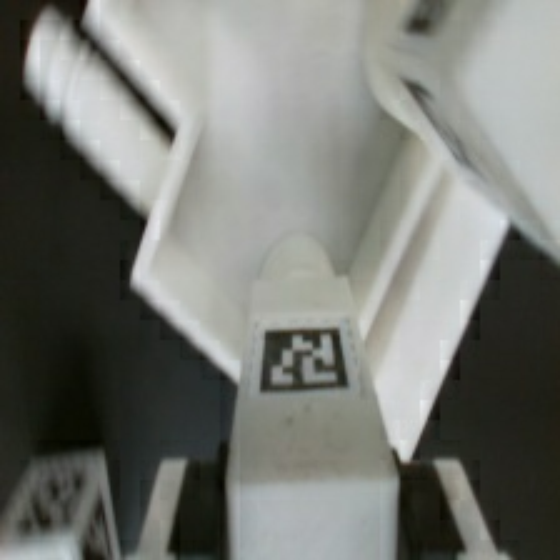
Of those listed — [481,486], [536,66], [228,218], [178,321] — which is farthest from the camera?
[481,486]

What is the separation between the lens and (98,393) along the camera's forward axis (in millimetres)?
165

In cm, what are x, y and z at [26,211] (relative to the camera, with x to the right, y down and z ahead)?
(-9.8, -1.4, 15.1)

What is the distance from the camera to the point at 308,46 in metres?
0.14

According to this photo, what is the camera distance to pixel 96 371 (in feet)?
0.54

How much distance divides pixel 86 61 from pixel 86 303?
0.06 meters

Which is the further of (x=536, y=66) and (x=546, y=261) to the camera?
(x=546, y=261)

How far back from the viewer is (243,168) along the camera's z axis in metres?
0.15

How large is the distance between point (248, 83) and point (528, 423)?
0.15 metres

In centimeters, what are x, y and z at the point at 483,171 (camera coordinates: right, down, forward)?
(3.9, -1.1, 7.7)

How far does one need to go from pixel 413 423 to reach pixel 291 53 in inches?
3.42

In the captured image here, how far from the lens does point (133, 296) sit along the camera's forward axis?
15.9 centimetres

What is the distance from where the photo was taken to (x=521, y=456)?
0.588 ft

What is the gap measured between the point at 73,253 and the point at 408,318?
0.13 metres

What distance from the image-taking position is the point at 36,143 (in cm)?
14.7

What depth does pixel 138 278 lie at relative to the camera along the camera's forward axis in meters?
0.13

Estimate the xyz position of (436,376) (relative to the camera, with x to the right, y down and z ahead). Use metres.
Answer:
(0.053, 0.020, 0.138)

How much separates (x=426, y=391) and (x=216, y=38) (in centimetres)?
10.2

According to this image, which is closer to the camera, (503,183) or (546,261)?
(503,183)

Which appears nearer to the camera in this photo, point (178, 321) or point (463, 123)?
point (463, 123)

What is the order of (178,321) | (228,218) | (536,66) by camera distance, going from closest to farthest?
(536,66), (178,321), (228,218)

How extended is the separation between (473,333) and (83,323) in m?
0.16

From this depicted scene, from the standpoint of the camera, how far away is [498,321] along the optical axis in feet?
0.55
